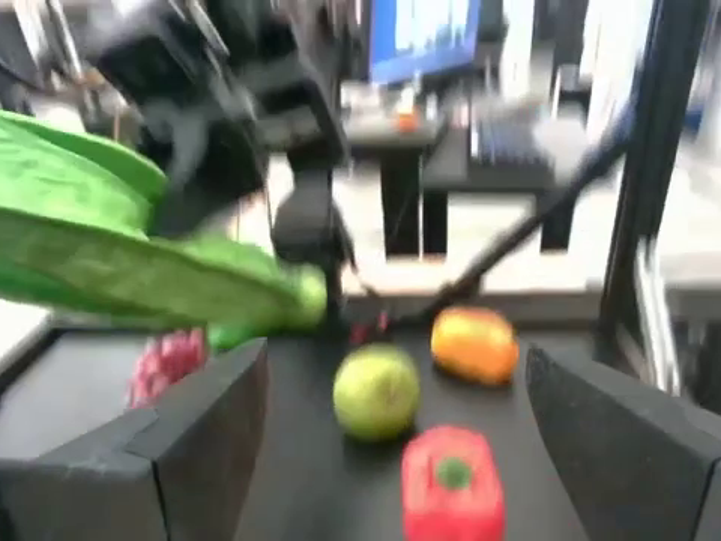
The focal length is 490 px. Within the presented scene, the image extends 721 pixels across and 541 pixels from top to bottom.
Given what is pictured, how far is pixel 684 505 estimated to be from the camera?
0.205 ft

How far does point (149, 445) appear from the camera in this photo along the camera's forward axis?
2.35 inches

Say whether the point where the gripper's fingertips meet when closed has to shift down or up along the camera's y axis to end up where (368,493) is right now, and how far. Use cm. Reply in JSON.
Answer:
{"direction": "down", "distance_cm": 16.1}

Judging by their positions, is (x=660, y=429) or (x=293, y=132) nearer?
(x=660, y=429)

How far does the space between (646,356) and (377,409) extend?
0.30 metres

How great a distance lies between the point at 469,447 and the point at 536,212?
0.937 ft

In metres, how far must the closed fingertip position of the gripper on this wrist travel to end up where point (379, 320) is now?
0.48

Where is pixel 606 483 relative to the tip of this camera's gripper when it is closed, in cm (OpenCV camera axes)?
(3.1, 1.4, -3.1)

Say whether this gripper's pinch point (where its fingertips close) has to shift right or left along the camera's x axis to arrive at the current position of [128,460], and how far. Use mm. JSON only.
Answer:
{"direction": "left", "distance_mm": 36}

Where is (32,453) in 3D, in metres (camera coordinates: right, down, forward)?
(-0.315, 0.175, 0.458)

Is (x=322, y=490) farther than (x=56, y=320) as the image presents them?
No

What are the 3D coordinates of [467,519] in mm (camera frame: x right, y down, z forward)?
(68, 158, 308)

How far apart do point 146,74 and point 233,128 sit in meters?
0.06

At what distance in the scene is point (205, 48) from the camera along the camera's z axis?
280 mm

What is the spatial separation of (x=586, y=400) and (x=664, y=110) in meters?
0.48

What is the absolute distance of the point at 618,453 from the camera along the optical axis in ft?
0.25

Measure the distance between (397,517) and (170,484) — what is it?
1.167 feet

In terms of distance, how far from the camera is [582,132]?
1.04 m

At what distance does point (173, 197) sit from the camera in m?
0.23

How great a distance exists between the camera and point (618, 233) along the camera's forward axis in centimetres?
52.8

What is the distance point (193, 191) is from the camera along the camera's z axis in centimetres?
24.6

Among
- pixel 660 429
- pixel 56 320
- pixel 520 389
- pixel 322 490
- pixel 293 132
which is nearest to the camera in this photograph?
pixel 660 429

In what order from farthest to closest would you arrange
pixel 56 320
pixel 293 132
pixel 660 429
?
pixel 56 320 → pixel 293 132 → pixel 660 429

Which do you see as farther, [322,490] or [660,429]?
[322,490]

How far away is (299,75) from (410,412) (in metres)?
0.30

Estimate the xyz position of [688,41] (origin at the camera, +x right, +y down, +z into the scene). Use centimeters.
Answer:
(28.8, -20.1, 42.8)

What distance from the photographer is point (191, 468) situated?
6.6 cm
